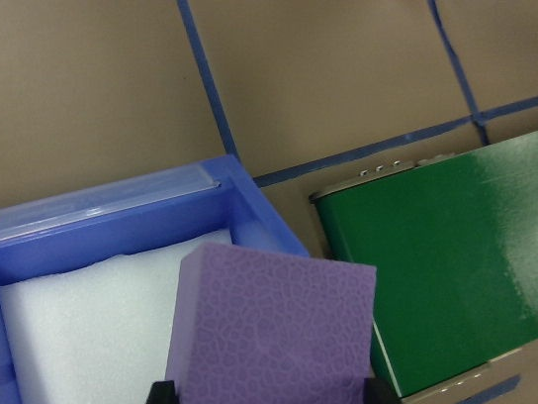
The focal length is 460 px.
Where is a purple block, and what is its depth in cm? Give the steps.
Position in the image: (275, 347)
Opposite edges: (171, 342), (370, 351)
Size in the image = sqrt((370 - 171)**2 + (351 - 342)**2) = 199 px
Actual size ~ 6.6 cm
Distance = focal length * actual size / size in the image = 460 * 6.6 / 199 = 15.3 cm
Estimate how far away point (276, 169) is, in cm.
40.3
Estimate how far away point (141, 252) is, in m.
0.345
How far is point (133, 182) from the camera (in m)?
0.328
